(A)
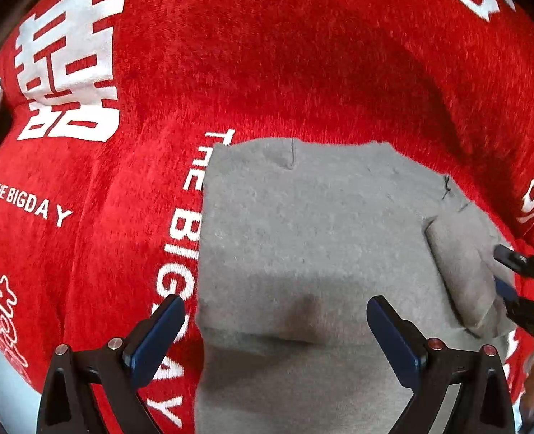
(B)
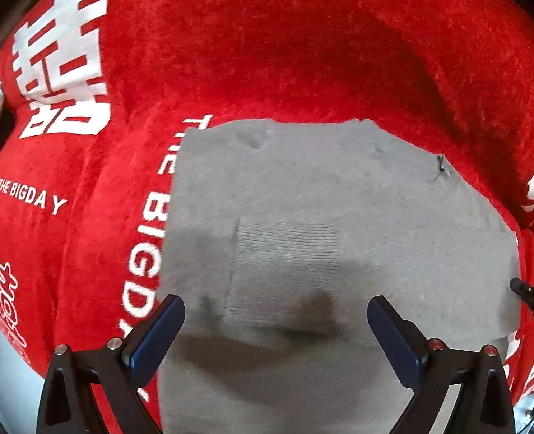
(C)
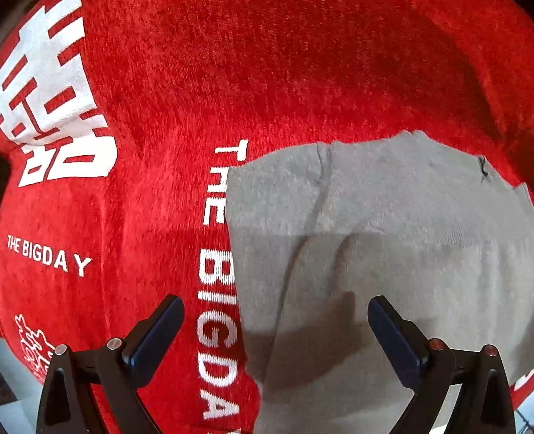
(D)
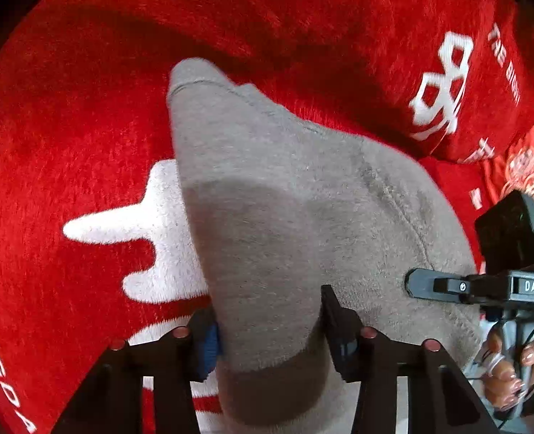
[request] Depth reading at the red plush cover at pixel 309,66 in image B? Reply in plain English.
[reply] It's 18.7 cm away.
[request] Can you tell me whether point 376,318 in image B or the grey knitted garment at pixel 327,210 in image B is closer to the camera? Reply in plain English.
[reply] point 376,318 in image B
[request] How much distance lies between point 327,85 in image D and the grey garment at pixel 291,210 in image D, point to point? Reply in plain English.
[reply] The distance is about 13.0 cm.
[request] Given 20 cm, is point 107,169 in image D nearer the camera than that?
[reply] yes
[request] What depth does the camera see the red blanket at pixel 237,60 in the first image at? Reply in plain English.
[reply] Its depth is about 19.2 cm.
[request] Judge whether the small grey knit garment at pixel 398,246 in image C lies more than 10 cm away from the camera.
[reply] yes
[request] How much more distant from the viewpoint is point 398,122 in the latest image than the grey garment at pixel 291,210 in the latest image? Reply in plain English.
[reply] The gap is 7.9 cm.
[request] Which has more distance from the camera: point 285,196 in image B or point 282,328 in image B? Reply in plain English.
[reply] Point 285,196 in image B is the farther one.
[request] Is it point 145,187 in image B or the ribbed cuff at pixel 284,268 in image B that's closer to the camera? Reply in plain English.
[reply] It's the ribbed cuff at pixel 284,268 in image B.
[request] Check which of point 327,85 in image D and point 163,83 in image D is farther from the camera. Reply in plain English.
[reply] Looks like point 327,85 in image D.
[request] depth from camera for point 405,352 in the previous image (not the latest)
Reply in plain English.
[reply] I'd estimate 6.2 cm.
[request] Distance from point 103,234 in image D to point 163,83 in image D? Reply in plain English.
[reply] approx 11.9 cm
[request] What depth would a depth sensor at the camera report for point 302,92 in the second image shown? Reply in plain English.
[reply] 21.3 cm.
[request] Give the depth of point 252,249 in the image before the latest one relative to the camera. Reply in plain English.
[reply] 15.4 cm from the camera.
